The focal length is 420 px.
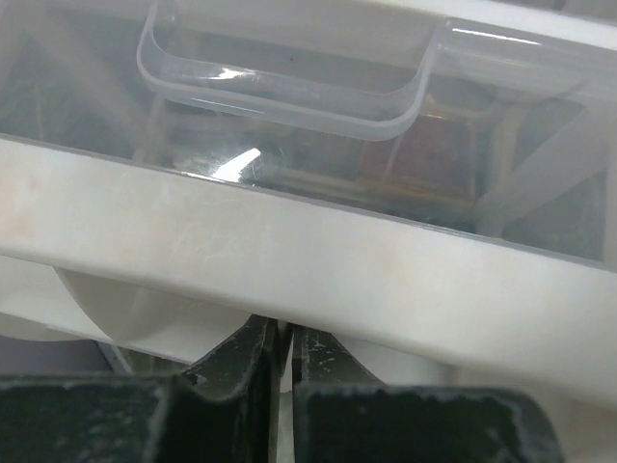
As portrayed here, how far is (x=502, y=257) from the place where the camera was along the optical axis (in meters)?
0.100

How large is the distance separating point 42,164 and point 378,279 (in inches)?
3.64

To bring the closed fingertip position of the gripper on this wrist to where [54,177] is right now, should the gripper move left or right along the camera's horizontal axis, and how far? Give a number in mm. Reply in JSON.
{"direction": "left", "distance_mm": 62}

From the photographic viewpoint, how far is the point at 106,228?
104 mm

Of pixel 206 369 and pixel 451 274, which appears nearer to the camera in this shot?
pixel 206 369

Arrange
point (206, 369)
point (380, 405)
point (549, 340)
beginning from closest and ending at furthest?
point (380, 405), point (206, 369), point (549, 340)

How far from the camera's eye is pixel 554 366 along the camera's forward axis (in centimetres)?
9.5

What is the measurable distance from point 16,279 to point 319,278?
14.3 centimetres

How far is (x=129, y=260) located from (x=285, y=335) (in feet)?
0.139

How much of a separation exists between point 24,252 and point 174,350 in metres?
0.088

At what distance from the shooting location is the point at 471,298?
9.8cm

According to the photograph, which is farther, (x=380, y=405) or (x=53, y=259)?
(x=53, y=259)

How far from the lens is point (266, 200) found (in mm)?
105

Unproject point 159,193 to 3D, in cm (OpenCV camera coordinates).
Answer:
(-3.8, -1.0, 10.5)

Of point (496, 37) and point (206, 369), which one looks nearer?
point (206, 369)

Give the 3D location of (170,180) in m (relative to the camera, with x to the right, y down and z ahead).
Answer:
(-0.035, -0.013, 0.106)

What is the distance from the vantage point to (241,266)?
0.327ft

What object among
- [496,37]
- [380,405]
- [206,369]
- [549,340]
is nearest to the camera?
[380,405]

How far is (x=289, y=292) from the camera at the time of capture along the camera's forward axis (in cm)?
9.8

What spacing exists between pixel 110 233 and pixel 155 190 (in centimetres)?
1.5

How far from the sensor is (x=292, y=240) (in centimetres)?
10.1

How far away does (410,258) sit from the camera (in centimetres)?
9.9

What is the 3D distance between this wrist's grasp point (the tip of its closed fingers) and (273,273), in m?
0.051

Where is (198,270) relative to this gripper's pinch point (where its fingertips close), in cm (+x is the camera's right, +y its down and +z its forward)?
(-2.2, -0.9, -4.9)

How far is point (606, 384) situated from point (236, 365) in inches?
3.37

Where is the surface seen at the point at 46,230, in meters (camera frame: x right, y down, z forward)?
(-0.066, 0.000, 0.105)
